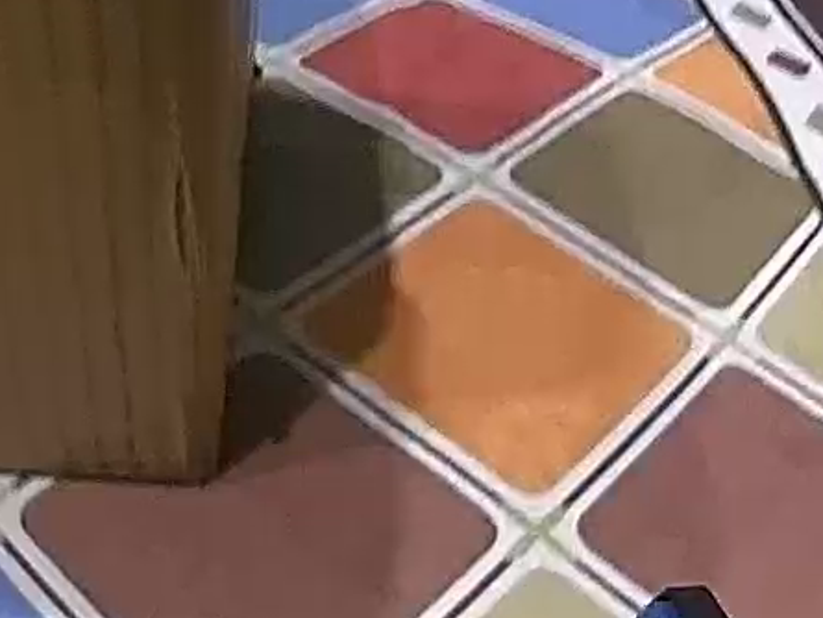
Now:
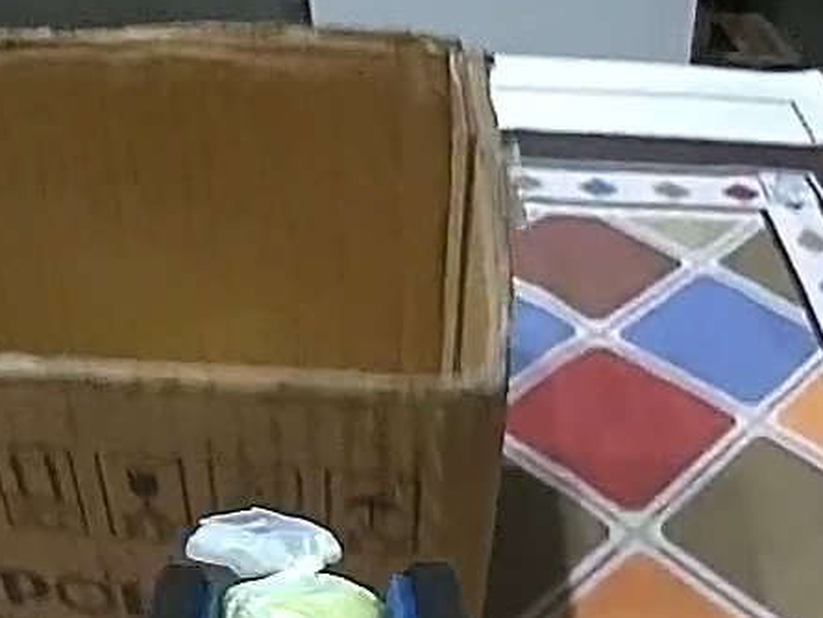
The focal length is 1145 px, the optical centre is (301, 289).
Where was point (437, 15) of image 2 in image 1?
out of view
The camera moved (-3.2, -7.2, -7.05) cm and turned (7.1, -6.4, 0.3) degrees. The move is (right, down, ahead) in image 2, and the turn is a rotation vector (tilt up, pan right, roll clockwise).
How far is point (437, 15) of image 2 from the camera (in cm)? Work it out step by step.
In image 1: out of view, so can't triangulate
Depth ≈ 143.3 cm
